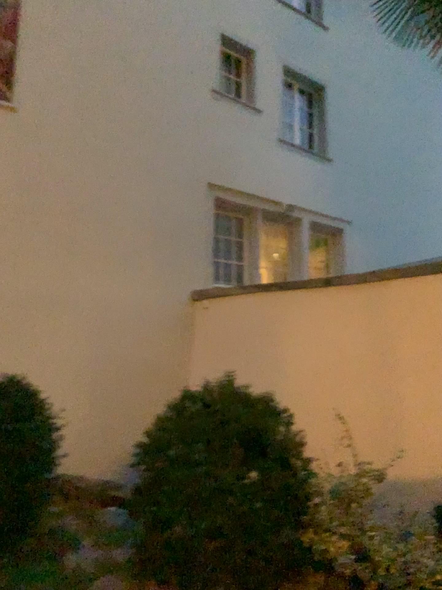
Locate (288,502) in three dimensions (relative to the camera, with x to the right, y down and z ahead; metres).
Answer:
(0.31, 0.99, 2.28)

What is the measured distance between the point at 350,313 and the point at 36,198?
10.6 ft

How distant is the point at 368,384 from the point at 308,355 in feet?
2.21

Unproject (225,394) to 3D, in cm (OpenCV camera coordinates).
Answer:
(3, 56, 263)

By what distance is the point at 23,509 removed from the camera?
104 inches

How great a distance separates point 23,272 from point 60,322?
605mm

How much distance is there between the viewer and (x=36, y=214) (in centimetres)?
484

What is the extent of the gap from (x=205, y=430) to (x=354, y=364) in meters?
2.45

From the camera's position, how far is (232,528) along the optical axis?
7.25ft

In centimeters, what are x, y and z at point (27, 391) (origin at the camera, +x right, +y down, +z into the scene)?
(-108, 58, 277)

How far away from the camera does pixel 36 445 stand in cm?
269

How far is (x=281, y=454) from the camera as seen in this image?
2.40m

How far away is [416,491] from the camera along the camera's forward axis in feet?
13.0

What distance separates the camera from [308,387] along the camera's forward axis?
479 cm

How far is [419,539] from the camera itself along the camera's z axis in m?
2.22

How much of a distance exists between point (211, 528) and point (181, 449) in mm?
392

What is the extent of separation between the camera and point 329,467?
4.46 m
